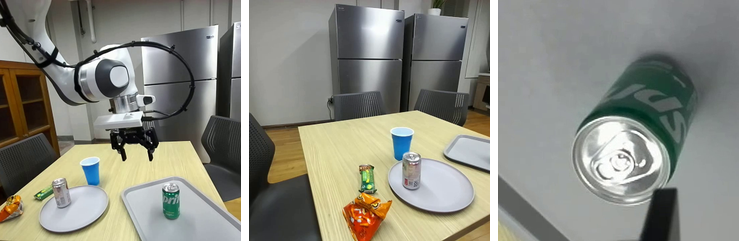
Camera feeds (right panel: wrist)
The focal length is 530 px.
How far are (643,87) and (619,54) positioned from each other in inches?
2.79

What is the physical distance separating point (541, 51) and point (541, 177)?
101 mm

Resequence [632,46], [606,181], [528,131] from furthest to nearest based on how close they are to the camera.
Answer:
1. [528,131]
2. [632,46]
3. [606,181]

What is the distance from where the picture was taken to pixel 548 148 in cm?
41.9

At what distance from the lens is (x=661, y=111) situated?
293 mm

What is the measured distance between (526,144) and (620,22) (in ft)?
0.404

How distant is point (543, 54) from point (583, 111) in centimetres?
4.8

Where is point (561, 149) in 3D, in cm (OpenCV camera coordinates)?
(-4.1, 2.2, 41.6)

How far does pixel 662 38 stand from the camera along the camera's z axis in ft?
1.193

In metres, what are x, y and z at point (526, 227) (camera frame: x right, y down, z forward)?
(-0.070, 0.085, 0.436)

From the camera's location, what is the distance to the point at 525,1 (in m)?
0.380

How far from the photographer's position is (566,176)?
42.5 centimetres

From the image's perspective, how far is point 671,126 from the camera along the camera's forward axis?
291 millimetres

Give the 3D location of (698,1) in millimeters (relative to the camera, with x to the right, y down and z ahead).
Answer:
(52, -78, 348)

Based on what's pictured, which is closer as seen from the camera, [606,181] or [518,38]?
[606,181]

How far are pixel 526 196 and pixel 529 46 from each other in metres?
0.123

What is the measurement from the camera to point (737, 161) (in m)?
0.383

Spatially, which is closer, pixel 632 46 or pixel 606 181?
pixel 606 181

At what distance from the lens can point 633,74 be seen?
0.338 meters

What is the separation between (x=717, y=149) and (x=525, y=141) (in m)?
0.146

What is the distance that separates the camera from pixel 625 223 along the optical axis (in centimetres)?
42.8

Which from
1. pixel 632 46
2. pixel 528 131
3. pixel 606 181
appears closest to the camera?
pixel 606 181
